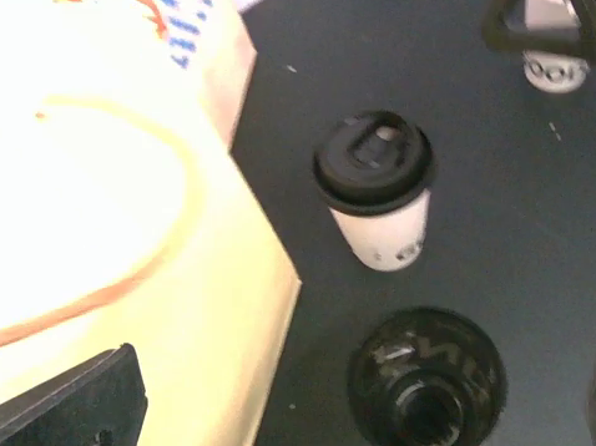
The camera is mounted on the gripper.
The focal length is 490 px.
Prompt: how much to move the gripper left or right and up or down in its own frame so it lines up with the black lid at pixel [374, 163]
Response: right by 0.3 cm, then down by 4.1 cm

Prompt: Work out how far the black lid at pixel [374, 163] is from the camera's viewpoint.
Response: ~32.5 cm

